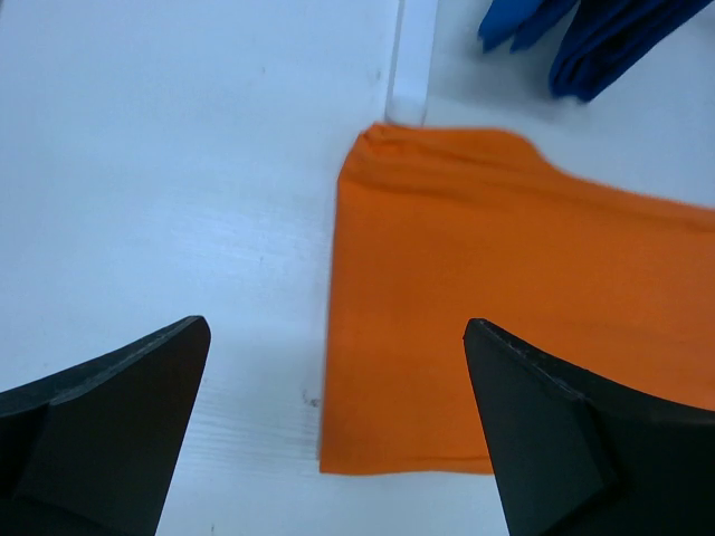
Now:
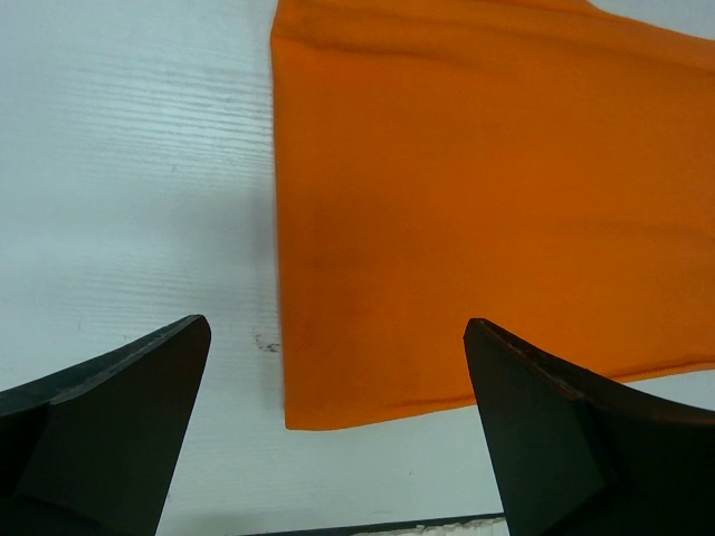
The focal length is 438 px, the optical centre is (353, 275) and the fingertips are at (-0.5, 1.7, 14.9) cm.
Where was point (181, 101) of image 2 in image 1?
[273, 215]
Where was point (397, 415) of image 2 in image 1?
[414, 468]
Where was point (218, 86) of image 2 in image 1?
[299, 207]
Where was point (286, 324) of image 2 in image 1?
[327, 381]
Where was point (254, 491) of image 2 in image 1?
[287, 534]
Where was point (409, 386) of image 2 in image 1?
[425, 444]
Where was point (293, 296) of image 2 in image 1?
[335, 359]
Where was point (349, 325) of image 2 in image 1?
[377, 386]
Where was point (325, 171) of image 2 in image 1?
[367, 269]
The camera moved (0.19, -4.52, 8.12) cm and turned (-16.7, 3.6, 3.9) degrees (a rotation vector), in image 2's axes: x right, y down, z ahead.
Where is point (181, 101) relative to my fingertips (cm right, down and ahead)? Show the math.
Same point in image 1: (273, 215)
Lens distortion: small
Without the rotation = (273, 215) rotated by (16.7, -3.6, -3.9) degrees = (227, 81)
Parallax in x = 227 - 181 = 46 px
Pixels from centre = 227 - 353 = -126 px
Depth = (focal length * move right - pixels from centre * move ahead) / parallax = (438 * 0.19 - (-126) * 8.12) / 46 = (83.22 - (-1023.12)) / 46 = 1106.34 / 46 = 24.1 cm
Right of the camera: about -9.6 cm
Down from the camera: about -9.7 cm
From the fingertips = (right, down, depth) - fingertips = (-9.6, -9.7, 24.1) - (-0.5, 1.7, 14.9) = (-9.1, -11.4, 9.2) cm
Between the fingers? no
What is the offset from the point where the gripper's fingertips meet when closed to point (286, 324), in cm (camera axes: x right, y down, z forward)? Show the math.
Same point in image 1: (327, 381)
Lens distortion: small
Without the rotation = (327, 381) rotated by (16.7, -3.6, -3.9) degrees = (303, 254)
Parallax in y = 254 - 324 = -70 px
Pixels from centre = 254 - 275 = -21 px
Depth = (focal length * move down - pixels from centre * move ahead) / parallax = (438 * (-4.52) - (-21) * 8.12) / (-70) = (-1979.76 - (-170.52)) / (-70) = -1809.24 / (-70) = 25.8 cm
Right of the camera = (x - centre x) * depth / focal length = (286 - 353) * 25.8 / 438 = -3.9 cm
Down from the camera = (y - centre y) * depth / focal length = (324 - 275) * 25.8 / 438 = 2.9 cm
From the fingertips = (right, down, depth) - fingertips = (-3.9, 2.9, 25.8) - (-0.5, 1.7, 14.9) = (-3.4, 1.2, 10.9) cm
Between the fingers? no
